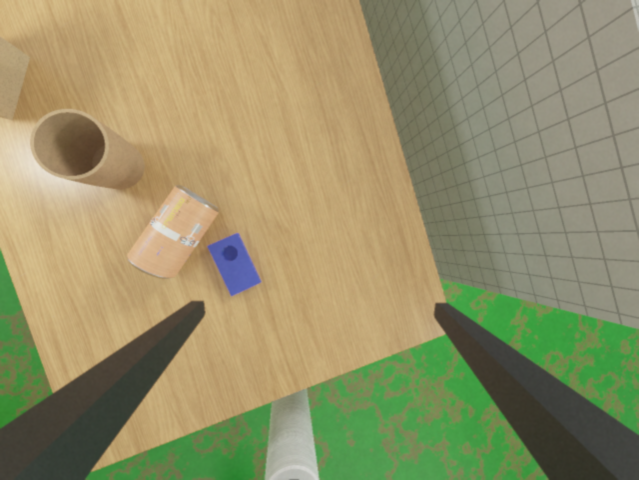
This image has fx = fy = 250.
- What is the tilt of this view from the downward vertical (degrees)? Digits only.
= 8
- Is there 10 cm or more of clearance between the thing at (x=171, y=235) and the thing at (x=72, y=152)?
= no
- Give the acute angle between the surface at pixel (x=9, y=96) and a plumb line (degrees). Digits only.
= 0
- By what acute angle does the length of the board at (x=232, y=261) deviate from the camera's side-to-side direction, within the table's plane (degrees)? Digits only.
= 66
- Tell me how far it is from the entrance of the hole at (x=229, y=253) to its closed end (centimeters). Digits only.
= 1
